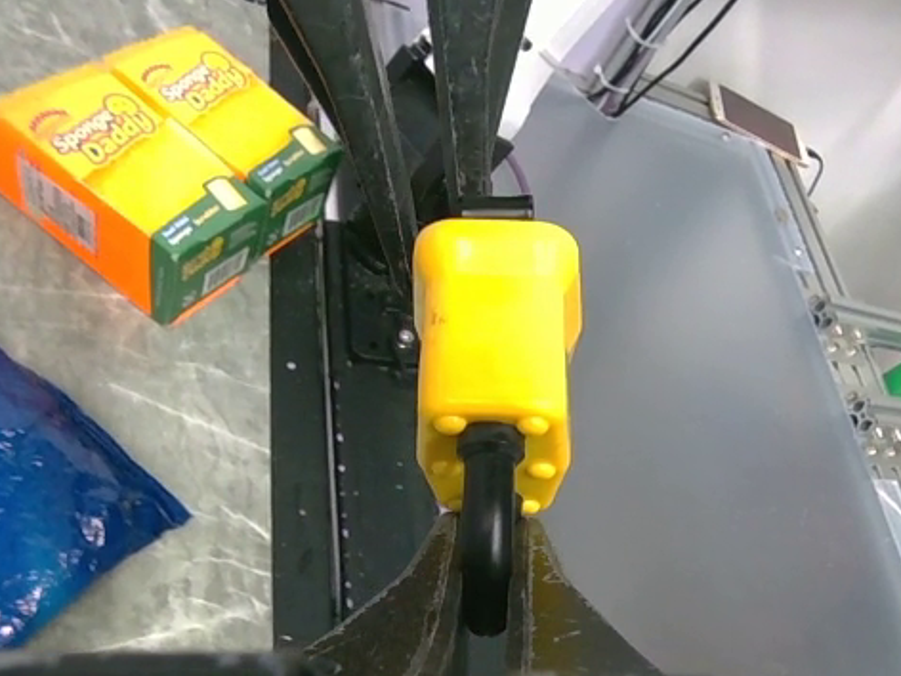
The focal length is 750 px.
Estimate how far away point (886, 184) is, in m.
1.11
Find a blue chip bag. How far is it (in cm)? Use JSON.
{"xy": [39, 505], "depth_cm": 33.6}
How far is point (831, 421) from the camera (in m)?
0.71
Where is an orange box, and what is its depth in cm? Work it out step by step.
Pixel: (115, 180)
Opposite edges: (67, 248), (171, 121)
Apparent span = √((171 - 67)² + (248 - 121)²) = 164 px
Physical span ≈ 9.4 cm
Distance = focal length · physical span / apparent span = 750 · 9.4 / 164 = 43.0 cm
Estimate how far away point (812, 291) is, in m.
0.80
